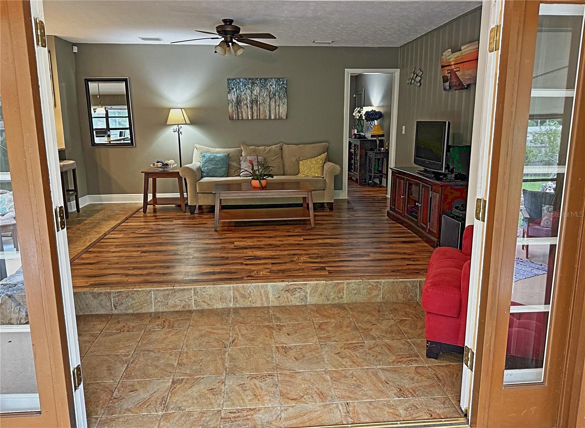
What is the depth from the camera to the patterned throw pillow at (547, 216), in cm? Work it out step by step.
Edge pixels: (548, 205), (545, 227)
Physical size across the line of sight ~ 10.2 cm
Size in the image = sqrt((548 - 545)**2 + (227 - 205)**2) = 22 px
Focal length ~ 420 px
Distance = focal length * physical size / size in the image = 420 * 10.2 / 22 = 194.7 cm
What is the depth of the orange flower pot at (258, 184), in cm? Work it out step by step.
Edge pixels: (250, 183), (267, 183)
Physical size across the line of sight ~ 21.2 cm
Size in the image = 267 - 250 = 17 px
Distance = focal length * physical size / size in the image = 420 * 21.2 / 17 = 523.8 cm
